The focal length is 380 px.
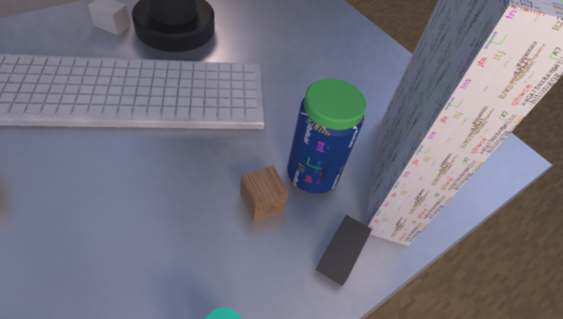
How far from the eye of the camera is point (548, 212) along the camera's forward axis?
59.24 inches

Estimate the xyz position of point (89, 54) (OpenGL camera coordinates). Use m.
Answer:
(-0.302, 0.165, -0.601)

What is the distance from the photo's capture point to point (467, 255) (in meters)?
1.350

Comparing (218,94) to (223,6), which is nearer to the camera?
(218,94)

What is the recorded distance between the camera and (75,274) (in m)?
0.399

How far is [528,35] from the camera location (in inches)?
9.38

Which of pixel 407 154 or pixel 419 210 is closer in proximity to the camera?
pixel 407 154

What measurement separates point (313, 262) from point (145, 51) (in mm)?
430

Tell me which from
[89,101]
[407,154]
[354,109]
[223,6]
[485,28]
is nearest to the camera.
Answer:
[485,28]

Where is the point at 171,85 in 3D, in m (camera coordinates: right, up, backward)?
(-0.160, 0.108, -0.557)

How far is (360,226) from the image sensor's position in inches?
17.64

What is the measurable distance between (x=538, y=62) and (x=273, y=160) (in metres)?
0.329

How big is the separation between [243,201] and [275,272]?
95 millimetres

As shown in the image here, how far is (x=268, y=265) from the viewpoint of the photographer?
42.9 centimetres

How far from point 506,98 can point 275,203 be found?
25.8 centimetres

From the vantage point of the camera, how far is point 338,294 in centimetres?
41.9

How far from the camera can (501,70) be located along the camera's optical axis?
0.260m
